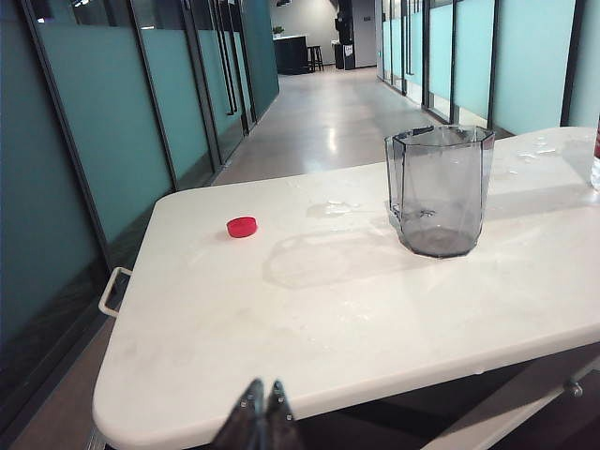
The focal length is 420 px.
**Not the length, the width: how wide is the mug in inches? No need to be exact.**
3

